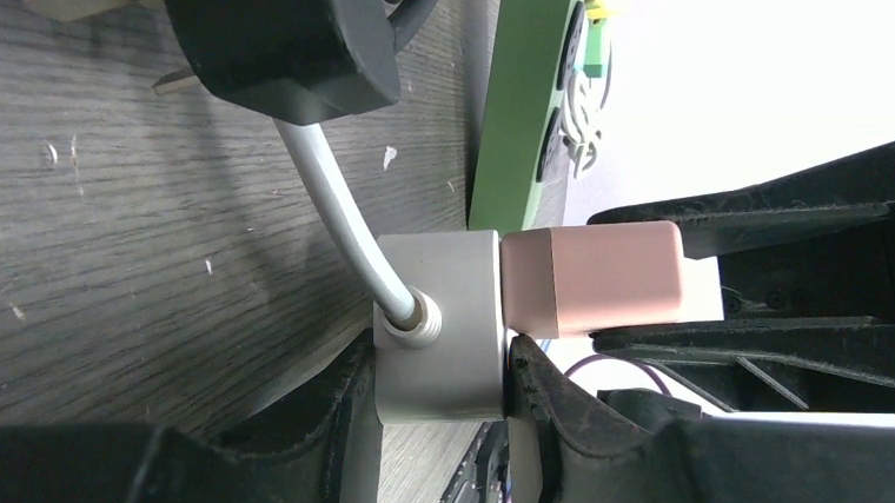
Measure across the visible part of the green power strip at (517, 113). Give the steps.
True span ≈ 3.4 cm
Edges: (486, 109), (559, 119)
Apparent span = sqrt((559 - 486)^2 + (119 - 109)^2) = 74 px
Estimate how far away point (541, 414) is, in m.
0.087
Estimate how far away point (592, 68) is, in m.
0.443
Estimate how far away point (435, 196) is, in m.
0.213
